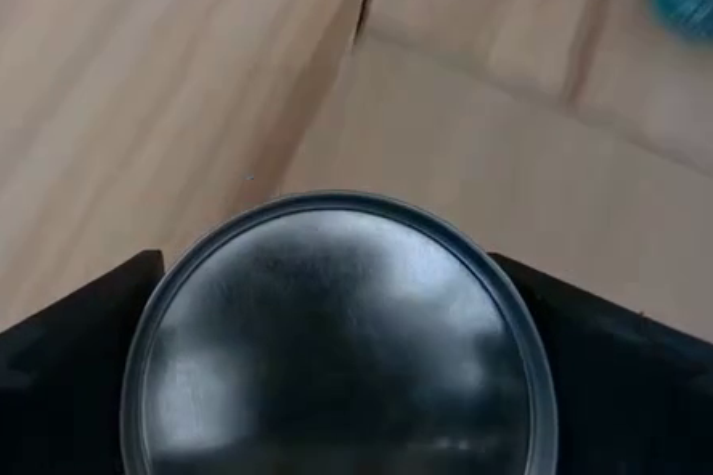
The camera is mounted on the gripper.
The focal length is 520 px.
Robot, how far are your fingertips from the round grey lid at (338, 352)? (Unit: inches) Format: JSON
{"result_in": 1.1}
